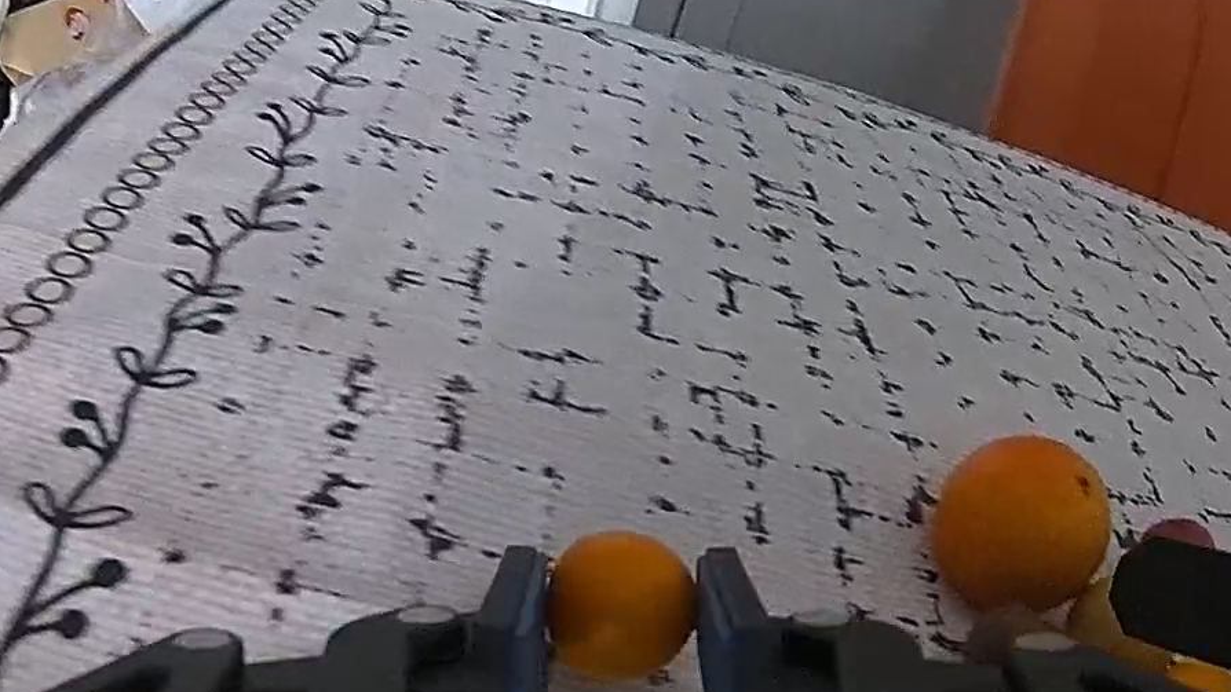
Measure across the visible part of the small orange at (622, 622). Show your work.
True span ≈ 2.1 cm
Edges: (622, 531), (622, 680)
Span in pixels = 680 - 531 = 149 px
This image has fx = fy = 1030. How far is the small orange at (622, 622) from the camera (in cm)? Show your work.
Distance = focal length * true span / span in pixels = 1030 * 2.1 / 149 = 14.5 cm
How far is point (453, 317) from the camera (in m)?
0.24
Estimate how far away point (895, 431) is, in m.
0.25
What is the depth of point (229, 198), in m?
0.26
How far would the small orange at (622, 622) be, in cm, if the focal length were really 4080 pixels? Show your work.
Distance = focal length * true span / span in pixels = 4080 * 2.1 / 149 = 57.5 cm
